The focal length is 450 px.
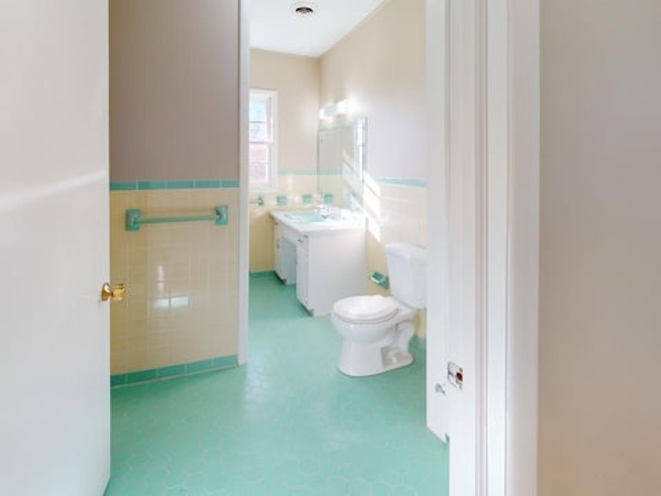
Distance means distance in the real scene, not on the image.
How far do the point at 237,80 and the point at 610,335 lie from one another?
233 centimetres

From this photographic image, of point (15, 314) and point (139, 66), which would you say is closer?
point (15, 314)

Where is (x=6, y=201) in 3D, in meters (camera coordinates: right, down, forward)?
(-0.62, -0.09, 0.83)

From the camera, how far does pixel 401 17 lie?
3.24m

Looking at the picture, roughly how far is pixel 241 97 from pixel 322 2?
1.46m

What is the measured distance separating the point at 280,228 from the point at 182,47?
101 inches

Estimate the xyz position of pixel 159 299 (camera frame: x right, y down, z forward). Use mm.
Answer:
(-993, 299, 2569)

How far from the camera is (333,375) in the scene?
271cm

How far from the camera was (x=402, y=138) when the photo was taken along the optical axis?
3.29 meters

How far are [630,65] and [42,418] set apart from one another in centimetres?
146

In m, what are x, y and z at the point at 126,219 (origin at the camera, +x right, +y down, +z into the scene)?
(-1.12, -0.15, 2.43)

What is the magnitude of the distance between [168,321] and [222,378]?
1.50ft

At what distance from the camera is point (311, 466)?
1.85m

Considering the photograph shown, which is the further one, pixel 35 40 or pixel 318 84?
pixel 318 84

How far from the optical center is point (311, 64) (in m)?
5.04

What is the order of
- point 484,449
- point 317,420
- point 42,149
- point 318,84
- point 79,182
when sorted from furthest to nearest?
1. point 318,84
2. point 317,420
3. point 79,182
4. point 42,149
5. point 484,449

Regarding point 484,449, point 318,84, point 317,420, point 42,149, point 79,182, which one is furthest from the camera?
point 318,84

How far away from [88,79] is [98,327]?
76 centimetres

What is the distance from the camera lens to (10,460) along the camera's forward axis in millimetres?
865

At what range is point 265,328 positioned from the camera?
3504 millimetres

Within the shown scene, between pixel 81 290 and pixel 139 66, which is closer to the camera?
pixel 81 290

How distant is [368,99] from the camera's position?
3.85 meters

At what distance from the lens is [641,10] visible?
2.96 feet
